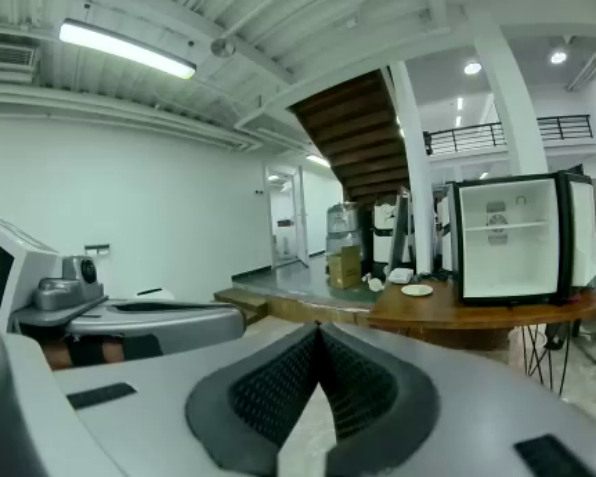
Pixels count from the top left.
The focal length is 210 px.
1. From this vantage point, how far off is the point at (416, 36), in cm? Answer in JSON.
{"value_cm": 147.9}
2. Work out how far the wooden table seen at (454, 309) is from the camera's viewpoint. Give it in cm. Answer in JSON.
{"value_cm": 83.9}
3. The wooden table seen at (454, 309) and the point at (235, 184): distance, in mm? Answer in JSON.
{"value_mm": 4479}
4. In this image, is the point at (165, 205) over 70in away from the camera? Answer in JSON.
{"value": true}
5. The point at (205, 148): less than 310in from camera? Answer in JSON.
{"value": true}
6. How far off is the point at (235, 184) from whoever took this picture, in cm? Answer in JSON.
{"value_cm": 446.1}
